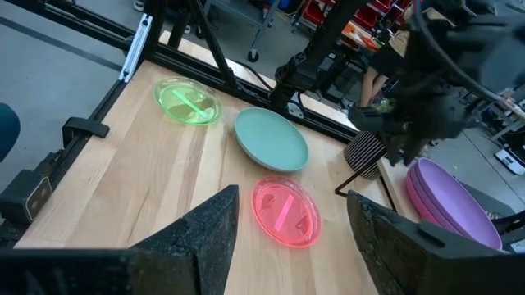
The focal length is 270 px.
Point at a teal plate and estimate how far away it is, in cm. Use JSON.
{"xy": [272, 142], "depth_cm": 64.2}
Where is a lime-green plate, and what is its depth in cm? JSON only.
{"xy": [186, 99], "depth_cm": 60.8}
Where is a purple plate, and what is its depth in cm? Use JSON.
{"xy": [456, 204], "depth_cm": 51.4}
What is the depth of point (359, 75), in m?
3.250
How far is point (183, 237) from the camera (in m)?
0.065
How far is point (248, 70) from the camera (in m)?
0.836
